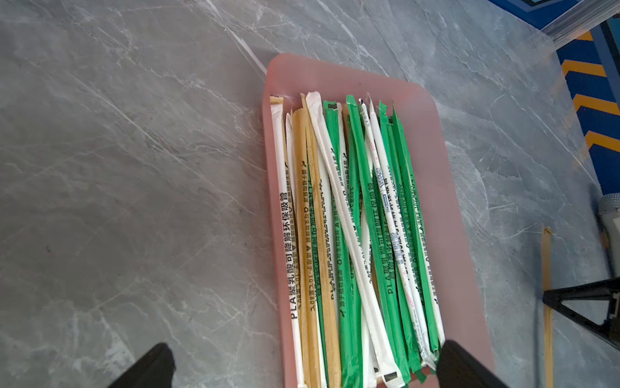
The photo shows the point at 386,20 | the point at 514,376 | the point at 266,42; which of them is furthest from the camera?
the point at 386,20

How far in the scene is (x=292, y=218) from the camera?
0.22m

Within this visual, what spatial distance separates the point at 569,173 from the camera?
1.607 ft

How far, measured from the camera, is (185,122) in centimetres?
21.3

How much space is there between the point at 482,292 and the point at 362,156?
208 mm

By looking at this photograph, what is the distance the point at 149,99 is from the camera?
20.6cm

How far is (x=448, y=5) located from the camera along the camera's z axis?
1.491 ft

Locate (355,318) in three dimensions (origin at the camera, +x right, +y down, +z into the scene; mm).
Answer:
(36, 93, 215)

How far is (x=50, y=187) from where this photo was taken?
16.6 centimetres

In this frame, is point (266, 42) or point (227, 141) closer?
point (227, 141)

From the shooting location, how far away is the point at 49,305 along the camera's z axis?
152 mm

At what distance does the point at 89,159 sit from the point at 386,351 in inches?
9.70

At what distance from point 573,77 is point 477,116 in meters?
0.46

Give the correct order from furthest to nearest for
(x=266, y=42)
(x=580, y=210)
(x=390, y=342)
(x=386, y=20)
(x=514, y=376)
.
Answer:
1. (x=580, y=210)
2. (x=386, y=20)
3. (x=514, y=376)
4. (x=266, y=42)
5. (x=390, y=342)

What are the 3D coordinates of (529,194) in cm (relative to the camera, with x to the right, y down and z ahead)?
(32.7, 0.2, 40.8)

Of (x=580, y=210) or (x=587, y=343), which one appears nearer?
(x=587, y=343)

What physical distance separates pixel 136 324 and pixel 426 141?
0.30m

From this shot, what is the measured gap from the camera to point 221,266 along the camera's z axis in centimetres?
19.6

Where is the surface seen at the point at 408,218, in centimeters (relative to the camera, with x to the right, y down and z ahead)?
(9.9, 2.3, 27.5)

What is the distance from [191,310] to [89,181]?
0.10 metres

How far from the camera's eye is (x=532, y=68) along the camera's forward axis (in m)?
0.54

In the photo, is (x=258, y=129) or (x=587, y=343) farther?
(x=587, y=343)

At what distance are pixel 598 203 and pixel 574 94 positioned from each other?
0.27 m
